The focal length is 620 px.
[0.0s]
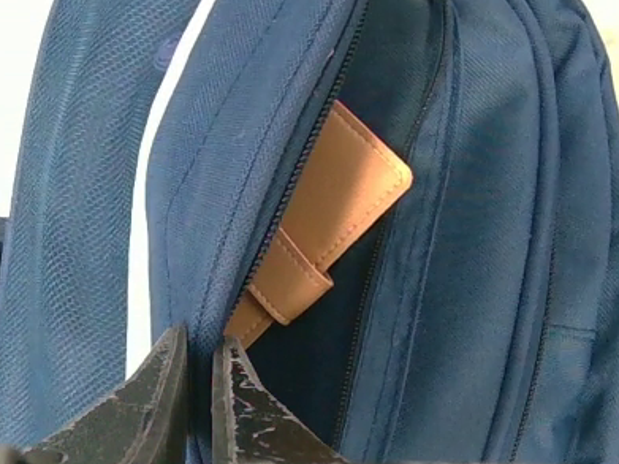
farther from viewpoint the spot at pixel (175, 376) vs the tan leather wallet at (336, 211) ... tan leather wallet at (336, 211)
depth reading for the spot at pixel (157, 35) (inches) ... 7.5
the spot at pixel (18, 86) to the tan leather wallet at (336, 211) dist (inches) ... 5.5
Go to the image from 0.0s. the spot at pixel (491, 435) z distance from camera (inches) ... 9.1
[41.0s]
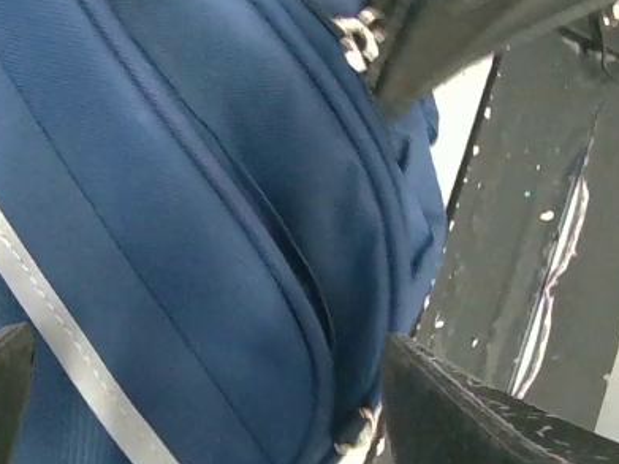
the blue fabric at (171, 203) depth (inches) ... 6.0
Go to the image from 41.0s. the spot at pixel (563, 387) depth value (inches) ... 13.5
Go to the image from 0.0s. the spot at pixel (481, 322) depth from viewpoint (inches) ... 9.0
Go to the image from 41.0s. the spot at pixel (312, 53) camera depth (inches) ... 6.3
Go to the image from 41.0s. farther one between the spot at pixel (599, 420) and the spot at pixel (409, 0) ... spot at pixel (599, 420)
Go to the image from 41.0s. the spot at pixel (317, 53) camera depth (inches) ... 6.3
